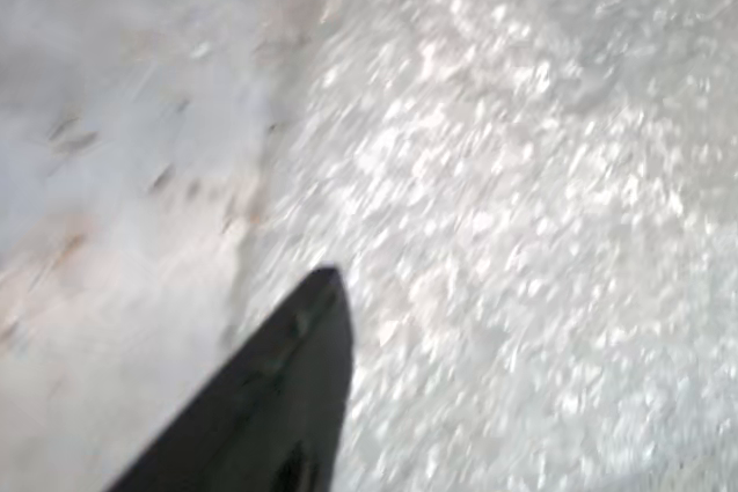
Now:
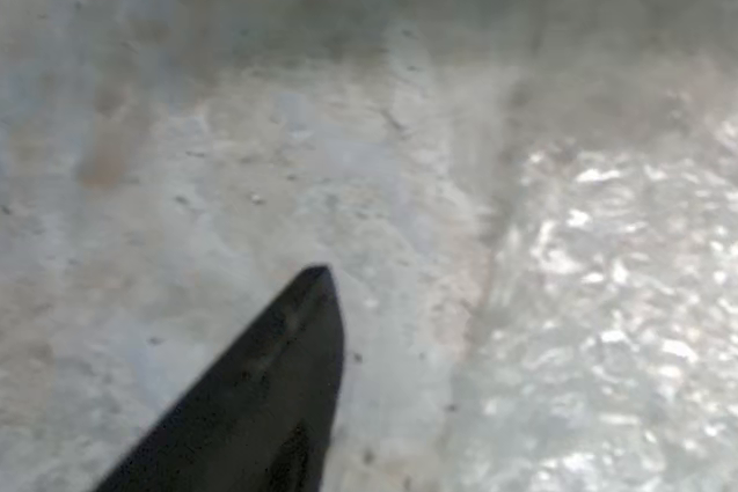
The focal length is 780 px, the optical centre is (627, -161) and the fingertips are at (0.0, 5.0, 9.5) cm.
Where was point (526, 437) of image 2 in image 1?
[337, 138]
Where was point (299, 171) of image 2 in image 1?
out of view
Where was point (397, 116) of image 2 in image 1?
out of view
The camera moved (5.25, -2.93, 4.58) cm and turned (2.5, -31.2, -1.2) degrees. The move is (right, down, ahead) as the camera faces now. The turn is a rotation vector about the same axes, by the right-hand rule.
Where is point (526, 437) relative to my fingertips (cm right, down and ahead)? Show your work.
Match in image 1: (337, 138)
Lens distortion: small
With the camera's turn undone = (337, 138) rotated by (-2.5, 31.2, 1.2) degrees = (768, 161)
Disparity in y = 161 - 437 = -276 px
Pixels from centre = 161 - (-161) = 322 px
Depth = (focal length * move down - pixels from centre * move ahead) / disparity = (780 * (-2.93) - 322 * 4.58) / (-276) = (-2285.4 - 1474.76) / (-276) = -3760.16 / (-276) = 13.6 cm
Right of the camera ~ -1.8 cm
Down from the camera ~ 9.8 cm
From the fingertips = (right, down, depth) - fingertips = (-1.8, 9.8, 13.6) - (0.0, 5.0, 9.5) = (-1.8, 4.8, 4.1) cm
Between the fingers? no
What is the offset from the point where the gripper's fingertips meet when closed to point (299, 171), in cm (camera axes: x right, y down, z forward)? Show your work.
Match in image 1: out of view, so can't triangulate
Estimated depth ~ 13.7 cm
Right of the camera ~ -5.8 cm
Down from the camera ~ 5.5 cm
From the fingertips = (right, down, depth) - fingertips = (-5.8, 5.5, 13.7) - (0.0, 5.0, 9.5) = (-5.8, 0.5, 4.2) cm
Between the fingers? no
